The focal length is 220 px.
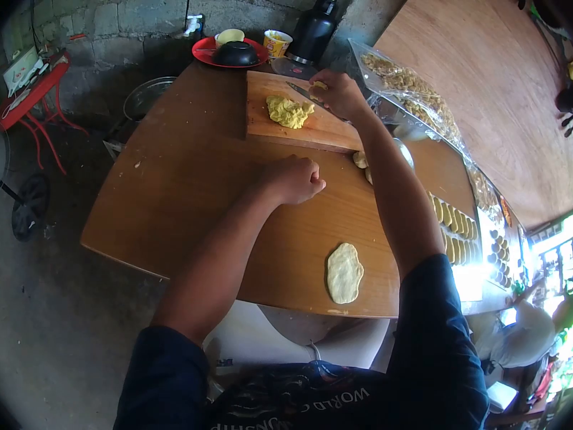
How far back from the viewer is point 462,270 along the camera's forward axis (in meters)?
0.555

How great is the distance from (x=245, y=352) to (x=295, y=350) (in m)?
0.142

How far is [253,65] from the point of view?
1.748 feet

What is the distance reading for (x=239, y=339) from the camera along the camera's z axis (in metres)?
0.474

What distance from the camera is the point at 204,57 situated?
50.1 cm

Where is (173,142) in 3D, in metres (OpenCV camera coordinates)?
(-0.226, -0.146, 0.385)

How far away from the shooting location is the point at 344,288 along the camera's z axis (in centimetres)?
38.9

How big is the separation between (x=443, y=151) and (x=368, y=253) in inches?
29.15

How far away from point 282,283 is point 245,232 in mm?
131

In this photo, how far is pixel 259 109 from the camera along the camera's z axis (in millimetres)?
464

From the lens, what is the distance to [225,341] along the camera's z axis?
0.455 metres

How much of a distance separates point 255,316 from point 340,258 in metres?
0.294

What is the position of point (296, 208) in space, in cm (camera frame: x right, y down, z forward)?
(1.9, -1.3, 43.3)

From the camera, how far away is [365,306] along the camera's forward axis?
39.6 cm

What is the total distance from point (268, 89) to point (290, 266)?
17.35 inches

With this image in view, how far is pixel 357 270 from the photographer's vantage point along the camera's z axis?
414 millimetres

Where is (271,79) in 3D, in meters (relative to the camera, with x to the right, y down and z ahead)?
(-0.040, -0.379, 0.532)
